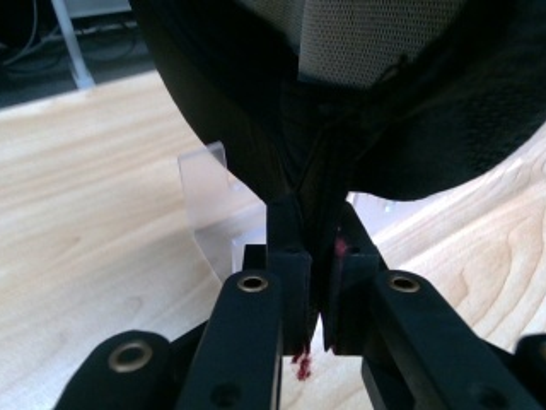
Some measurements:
Camera distance of the point at (265, 304) in cm? Answer in a sentence.
The distance from the camera to the point at (265, 304) is 6.6 centimetres.

What's the depth to the point at (357, 308) in cm? Answer in a sentence.
The scene depth at the point at (357, 308) is 8.2 centimetres.

Depth to the point at (246, 315), please. I need it in cm. Answer in a sentence.
Looking through the camera, the point at (246, 315) is about 6.3 centimetres away.

the point at (296, 257) further than 5.7 centimetres from cam
(yes/no)
yes

Which sits further from the lens, the point at (319, 262) or the point at (229, 308)? Answer in a sentence.
Comparing the point at (319, 262) and the point at (229, 308), the more distant object is the point at (319, 262).

What's the 3D distance the point at (319, 262) to the point at (296, 257) in cm? Answer in a sentence.
The Euclidean distance from the point at (319, 262) to the point at (296, 257) measures 0.9 centimetres.

Find out if the point at (261, 316) is farther than 4 centimetres from the camera
(yes/no)
yes

Find the real distance, not the image one, between the point at (246, 315) and the point at (357, 308). I need it in cm. Answer in a sentence.
In the real scene, the point at (246, 315) and the point at (357, 308) are separated by 3.0 centimetres, point to point.

